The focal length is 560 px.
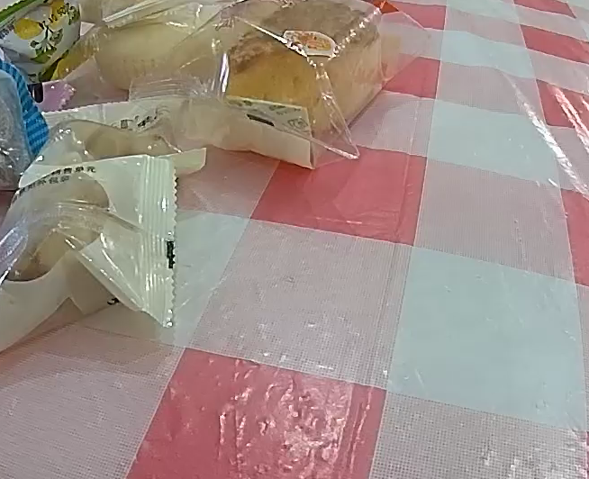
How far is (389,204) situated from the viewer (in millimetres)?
195

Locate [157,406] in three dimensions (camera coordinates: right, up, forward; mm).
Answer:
(-35, -41, 133)

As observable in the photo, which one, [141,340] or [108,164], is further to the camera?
[108,164]

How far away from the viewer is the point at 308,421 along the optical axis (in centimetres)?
13.0

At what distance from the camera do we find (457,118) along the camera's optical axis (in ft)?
0.81

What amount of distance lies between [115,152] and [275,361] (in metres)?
0.10

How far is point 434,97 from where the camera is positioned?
0.862 ft

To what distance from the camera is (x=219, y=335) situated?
151mm

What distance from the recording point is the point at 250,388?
13.7 centimetres

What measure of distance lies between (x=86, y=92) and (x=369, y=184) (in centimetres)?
15.4

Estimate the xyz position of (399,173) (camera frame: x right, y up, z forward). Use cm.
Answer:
(4.0, 2.6, 21.0)

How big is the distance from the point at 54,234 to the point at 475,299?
0.12 meters

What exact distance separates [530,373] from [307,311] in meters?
0.07

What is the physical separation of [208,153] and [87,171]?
0.06m

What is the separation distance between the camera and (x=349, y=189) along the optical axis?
0.20 metres

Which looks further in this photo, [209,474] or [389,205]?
[389,205]

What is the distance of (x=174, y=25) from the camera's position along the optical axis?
24.2 centimetres

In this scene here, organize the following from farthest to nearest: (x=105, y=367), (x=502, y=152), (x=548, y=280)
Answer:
(x=502, y=152)
(x=548, y=280)
(x=105, y=367)

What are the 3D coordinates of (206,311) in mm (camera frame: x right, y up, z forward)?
(-25, -20, 157)

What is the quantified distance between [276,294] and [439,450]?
0.07 metres

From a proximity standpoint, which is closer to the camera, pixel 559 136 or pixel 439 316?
pixel 439 316

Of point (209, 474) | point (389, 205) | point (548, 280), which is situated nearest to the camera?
point (209, 474)

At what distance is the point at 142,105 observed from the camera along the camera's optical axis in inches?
8.47
